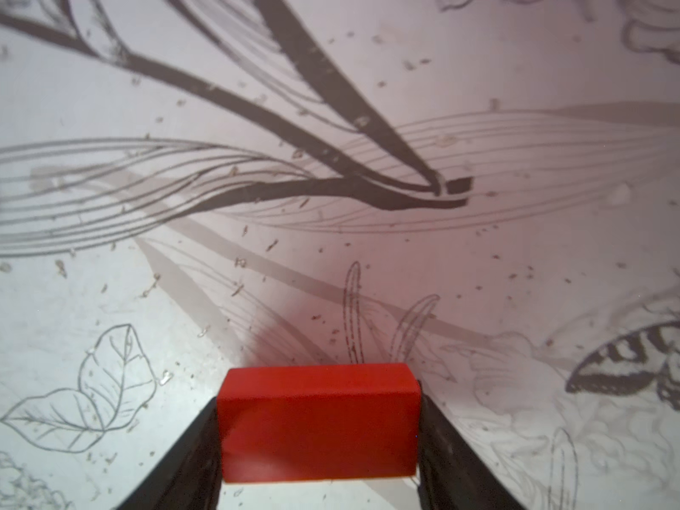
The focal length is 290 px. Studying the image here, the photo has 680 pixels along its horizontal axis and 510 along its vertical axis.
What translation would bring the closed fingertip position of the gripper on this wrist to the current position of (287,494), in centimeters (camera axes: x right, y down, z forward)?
(-1.5, 4.1, 2.0)

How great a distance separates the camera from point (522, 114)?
100mm

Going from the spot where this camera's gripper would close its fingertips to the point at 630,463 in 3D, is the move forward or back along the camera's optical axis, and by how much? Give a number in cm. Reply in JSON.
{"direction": "forward", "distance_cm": 2.7}

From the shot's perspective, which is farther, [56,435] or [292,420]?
[56,435]

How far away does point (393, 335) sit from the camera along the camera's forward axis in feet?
0.353

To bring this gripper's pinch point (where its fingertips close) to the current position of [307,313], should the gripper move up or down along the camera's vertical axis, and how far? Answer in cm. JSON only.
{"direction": "up", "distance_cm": 2.9}

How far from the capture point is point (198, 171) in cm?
9.5

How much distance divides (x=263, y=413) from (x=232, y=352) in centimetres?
2.9

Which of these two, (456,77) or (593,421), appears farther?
(593,421)

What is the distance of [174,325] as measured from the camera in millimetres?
103

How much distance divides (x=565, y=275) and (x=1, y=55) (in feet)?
0.675

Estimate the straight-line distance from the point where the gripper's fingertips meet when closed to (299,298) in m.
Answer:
0.036

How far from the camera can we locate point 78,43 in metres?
0.087

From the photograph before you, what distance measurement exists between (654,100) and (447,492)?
132mm

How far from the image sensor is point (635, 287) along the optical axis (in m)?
0.112

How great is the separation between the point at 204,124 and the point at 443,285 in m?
0.098

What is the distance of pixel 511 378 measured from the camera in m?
0.114

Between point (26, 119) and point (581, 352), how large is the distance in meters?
0.212

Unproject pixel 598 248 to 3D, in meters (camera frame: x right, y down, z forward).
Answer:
(0.091, -0.002, 0.109)

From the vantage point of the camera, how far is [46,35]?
0.281ft

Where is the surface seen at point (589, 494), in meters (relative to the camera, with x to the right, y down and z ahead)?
(0.099, 0.089, 0.124)

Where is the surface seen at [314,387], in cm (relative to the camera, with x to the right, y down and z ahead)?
(-0.8, 3.8, 8.8)

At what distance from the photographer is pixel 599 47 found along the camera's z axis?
0.099 metres

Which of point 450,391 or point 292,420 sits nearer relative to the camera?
point 292,420

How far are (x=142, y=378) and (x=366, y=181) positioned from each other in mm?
108
